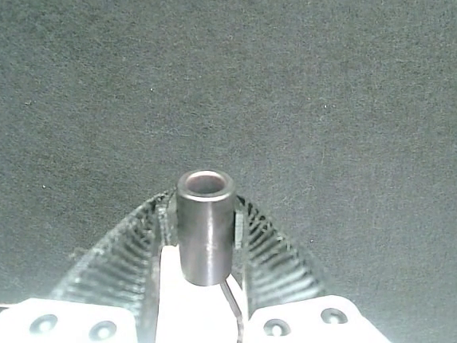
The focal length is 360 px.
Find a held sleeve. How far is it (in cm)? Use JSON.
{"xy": [206, 235], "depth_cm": 12.0}
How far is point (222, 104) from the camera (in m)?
0.23
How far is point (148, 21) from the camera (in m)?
0.21
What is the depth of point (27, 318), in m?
0.07
